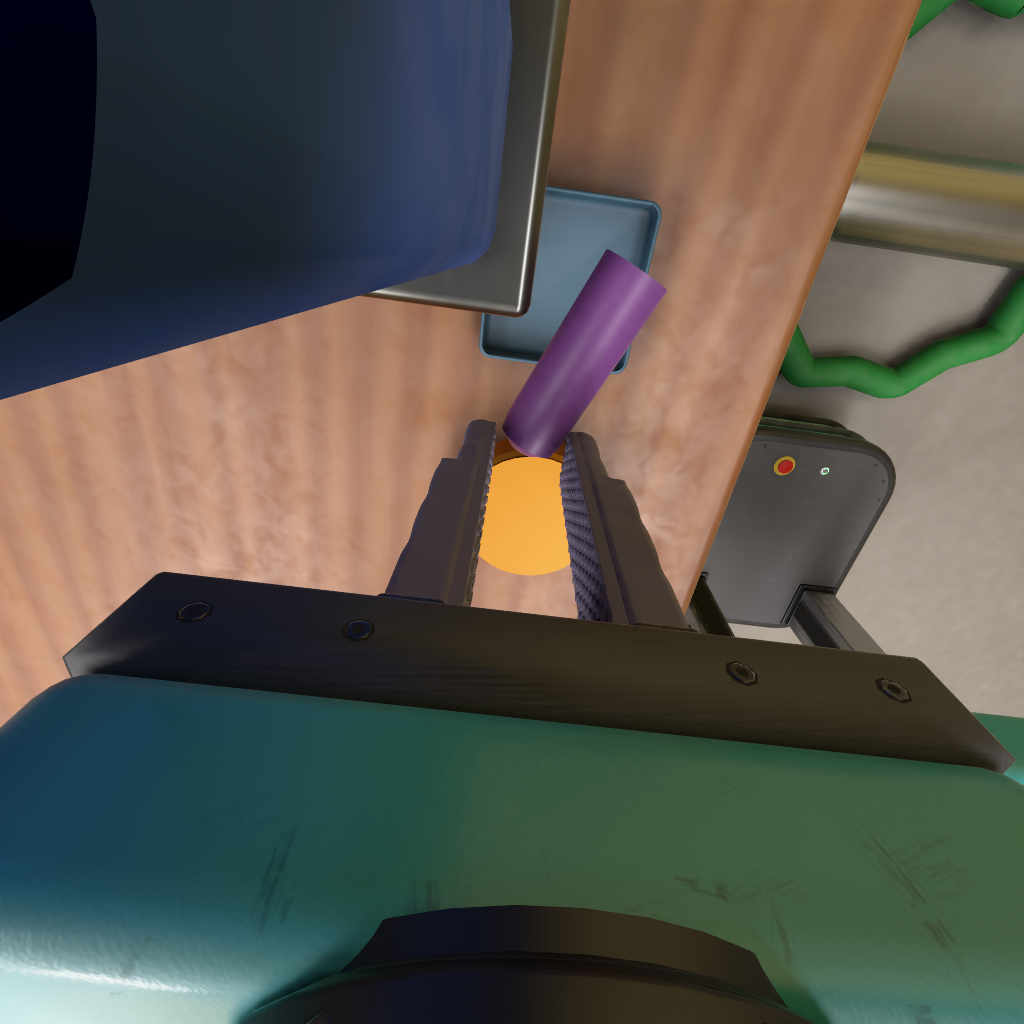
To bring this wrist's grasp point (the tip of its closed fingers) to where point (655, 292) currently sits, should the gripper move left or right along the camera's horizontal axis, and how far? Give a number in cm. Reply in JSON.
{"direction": "right", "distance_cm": 4.1}

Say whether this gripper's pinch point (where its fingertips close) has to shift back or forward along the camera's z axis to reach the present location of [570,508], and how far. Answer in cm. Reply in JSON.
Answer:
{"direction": "back", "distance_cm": 3.5}

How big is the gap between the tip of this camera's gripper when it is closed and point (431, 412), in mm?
297

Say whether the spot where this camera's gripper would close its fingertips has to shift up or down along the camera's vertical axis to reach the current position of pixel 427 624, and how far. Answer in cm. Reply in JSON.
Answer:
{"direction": "down", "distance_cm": 4.3}

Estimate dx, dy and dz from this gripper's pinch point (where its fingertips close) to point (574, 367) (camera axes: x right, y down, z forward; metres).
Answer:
(0.015, -0.027, -0.032)

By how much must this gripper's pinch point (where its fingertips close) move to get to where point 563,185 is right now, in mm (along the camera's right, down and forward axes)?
(34, -237, 181)

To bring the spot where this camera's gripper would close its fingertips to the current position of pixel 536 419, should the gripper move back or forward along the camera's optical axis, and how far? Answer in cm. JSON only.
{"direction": "back", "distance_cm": 2.2}

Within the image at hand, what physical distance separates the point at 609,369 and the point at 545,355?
2.4cm

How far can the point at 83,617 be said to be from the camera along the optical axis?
24.64 inches

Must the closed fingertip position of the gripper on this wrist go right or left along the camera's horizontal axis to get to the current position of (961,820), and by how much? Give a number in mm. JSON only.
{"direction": "right", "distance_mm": 45}

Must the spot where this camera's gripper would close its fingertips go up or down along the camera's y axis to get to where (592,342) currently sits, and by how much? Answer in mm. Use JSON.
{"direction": "up", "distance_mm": 34}

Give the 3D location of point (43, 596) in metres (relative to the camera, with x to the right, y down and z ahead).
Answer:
(-0.591, 0.107, 0.611)

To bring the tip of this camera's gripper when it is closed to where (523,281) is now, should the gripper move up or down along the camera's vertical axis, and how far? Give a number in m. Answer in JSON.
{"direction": "up", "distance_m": 0.055}

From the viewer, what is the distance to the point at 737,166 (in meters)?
0.379

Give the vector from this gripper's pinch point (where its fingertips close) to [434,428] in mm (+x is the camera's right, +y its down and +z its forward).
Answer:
(-86, -59, 283)

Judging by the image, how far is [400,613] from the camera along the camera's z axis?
0.076 m

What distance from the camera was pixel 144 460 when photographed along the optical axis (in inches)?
20.30

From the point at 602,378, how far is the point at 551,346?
0.022m

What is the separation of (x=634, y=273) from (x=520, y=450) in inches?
2.94

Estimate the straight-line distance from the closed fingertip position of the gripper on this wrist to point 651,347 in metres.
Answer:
0.296
